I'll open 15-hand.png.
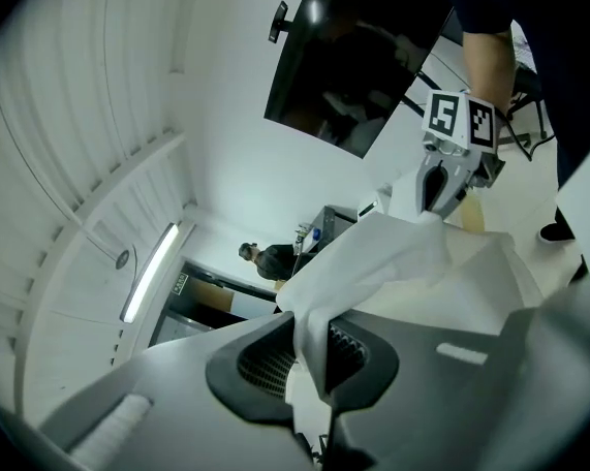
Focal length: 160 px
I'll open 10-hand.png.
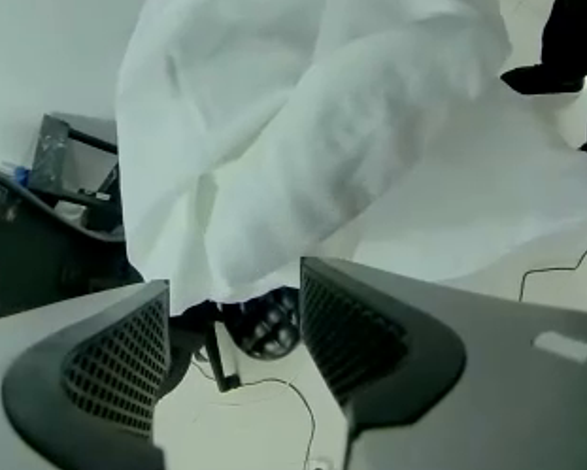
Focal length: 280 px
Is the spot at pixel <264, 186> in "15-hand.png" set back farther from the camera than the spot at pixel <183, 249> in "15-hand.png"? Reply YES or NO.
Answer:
NO
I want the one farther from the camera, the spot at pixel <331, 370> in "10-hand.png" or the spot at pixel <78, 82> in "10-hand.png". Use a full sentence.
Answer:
Looking at the spot at pixel <331, 370> in "10-hand.png" and the spot at pixel <78, 82> in "10-hand.png", the one further back is the spot at pixel <78, 82> in "10-hand.png".
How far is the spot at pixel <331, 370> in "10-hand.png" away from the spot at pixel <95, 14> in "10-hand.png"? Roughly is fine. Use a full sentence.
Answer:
Measured point to point, the spot at pixel <331, 370> in "10-hand.png" and the spot at pixel <95, 14> in "10-hand.png" are 1.4 m apart.
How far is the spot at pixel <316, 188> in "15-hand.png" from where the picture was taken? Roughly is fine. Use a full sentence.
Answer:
The camera is separated from the spot at pixel <316, 188> in "15-hand.png" by 1.7 m.
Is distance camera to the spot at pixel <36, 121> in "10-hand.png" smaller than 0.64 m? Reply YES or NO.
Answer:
NO
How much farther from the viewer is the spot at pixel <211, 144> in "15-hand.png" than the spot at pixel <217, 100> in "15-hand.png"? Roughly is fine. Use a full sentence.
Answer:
The front-to-back separation from the spot at pixel <217, 100> in "15-hand.png" back to the spot at pixel <211, 144> in "15-hand.png" is 0.4 m.
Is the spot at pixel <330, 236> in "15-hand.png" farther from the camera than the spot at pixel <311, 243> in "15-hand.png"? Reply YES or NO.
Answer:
NO
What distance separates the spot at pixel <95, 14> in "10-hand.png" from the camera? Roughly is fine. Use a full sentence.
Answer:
The image puts the spot at pixel <95, 14> in "10-hand.png" at a depth of 0.7 m.
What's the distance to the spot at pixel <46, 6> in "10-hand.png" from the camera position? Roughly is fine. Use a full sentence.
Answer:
The estimated depth of the spot at pixel <46, 6> in "10-hand.png" from the camera is 0.6 m.
